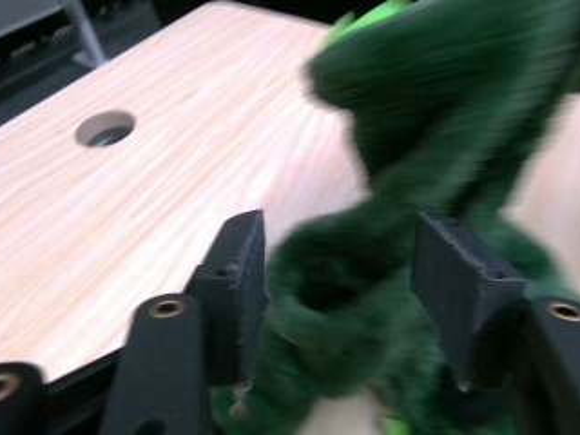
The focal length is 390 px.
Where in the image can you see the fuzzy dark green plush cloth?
(430, 136)

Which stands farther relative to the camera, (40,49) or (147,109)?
(40,49)

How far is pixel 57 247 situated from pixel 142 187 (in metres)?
0.069

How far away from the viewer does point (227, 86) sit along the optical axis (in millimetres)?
375

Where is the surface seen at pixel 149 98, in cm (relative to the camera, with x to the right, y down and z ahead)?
(-13.0, -11.0, 36.8)

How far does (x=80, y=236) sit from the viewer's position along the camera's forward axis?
26.9 centimetres

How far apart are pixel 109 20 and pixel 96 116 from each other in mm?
1973

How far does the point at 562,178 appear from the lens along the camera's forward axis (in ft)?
0.929

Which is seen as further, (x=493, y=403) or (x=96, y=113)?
(x=96, y=113)

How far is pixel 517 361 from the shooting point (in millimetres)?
65

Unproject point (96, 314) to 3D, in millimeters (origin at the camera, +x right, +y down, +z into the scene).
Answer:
(-112, 56, 231)

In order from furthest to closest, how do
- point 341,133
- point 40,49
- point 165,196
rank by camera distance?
point 40,49
point 341,133
point 165,196

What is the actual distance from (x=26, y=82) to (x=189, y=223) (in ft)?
5.913

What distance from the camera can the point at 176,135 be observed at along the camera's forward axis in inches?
13.11

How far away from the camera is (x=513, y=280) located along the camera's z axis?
0.218ft

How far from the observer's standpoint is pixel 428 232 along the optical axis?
0.090 m

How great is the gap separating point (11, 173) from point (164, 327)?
12.52 inches

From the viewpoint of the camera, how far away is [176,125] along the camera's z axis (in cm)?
34.0
